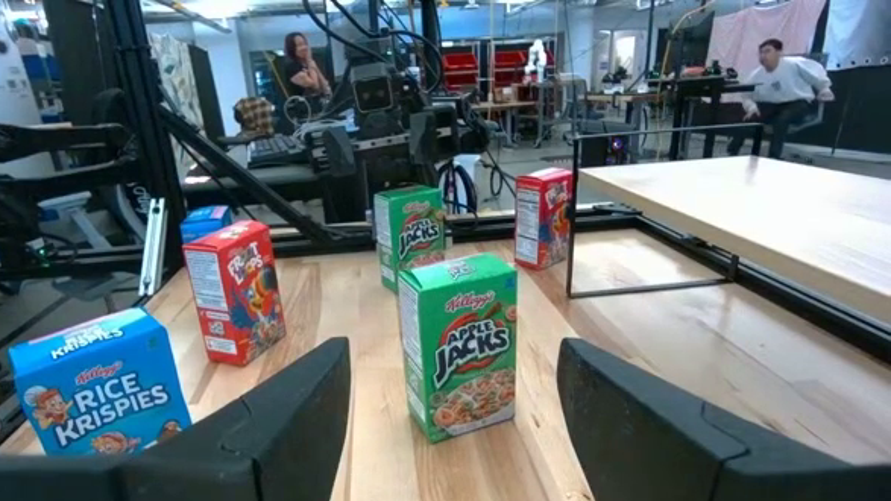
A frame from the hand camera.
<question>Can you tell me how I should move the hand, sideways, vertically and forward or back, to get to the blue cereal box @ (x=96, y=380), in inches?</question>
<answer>7.2 inches to the left, then 3.5 inches down, then 5.2 inches forward.</answer>
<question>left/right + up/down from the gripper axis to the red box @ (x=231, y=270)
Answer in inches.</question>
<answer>6.8 inches to the left, then 3.7 inches down.</answer>
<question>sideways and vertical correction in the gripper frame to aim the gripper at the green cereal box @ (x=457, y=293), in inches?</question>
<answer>0.7 inches to the right, then 2.6 inches down.</answer>
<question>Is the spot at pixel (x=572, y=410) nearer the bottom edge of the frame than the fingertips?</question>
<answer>Yes.</answer>
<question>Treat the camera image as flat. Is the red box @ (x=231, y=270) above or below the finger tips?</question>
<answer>Above.</answer>
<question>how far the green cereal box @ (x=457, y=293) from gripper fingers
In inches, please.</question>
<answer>8.2 inches.</answer>
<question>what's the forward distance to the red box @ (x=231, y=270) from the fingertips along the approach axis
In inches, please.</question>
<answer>12.5 inches.</answer>
